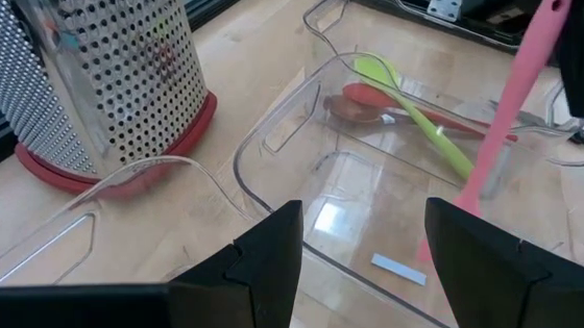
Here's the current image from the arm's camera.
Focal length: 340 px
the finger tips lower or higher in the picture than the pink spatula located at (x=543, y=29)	lower
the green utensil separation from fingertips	323 mm
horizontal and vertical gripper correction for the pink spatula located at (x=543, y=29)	right 94 mm, up 56 mm
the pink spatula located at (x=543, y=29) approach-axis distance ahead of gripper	78 mm
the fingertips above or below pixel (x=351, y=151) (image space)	below
